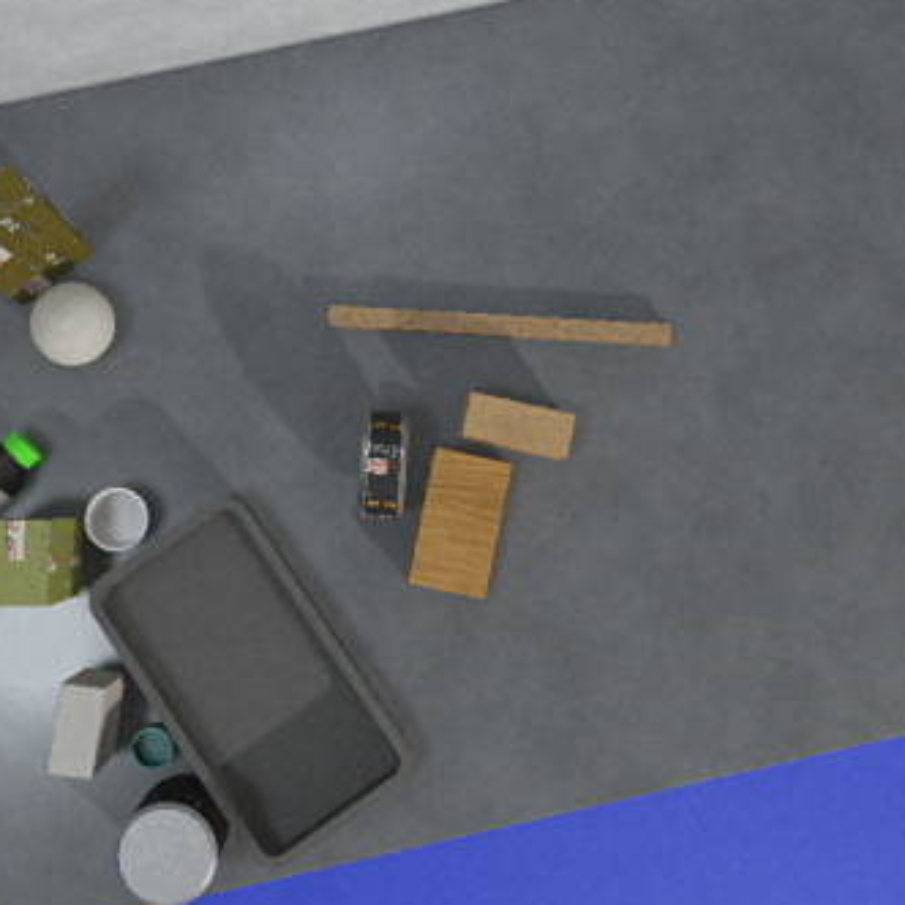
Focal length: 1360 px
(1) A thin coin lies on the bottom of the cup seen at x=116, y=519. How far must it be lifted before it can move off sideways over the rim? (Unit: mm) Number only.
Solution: 28
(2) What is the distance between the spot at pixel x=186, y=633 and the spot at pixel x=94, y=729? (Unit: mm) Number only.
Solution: 119
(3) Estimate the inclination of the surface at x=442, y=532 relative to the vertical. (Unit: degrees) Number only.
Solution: 90
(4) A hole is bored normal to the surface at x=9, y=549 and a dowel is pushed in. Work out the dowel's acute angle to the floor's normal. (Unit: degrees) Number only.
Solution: 0
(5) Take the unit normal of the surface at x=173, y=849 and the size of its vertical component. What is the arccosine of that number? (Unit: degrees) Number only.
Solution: 0
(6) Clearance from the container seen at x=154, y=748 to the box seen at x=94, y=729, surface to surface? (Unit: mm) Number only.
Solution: 17
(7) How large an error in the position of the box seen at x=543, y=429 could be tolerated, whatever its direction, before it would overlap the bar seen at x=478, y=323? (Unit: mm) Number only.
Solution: 51
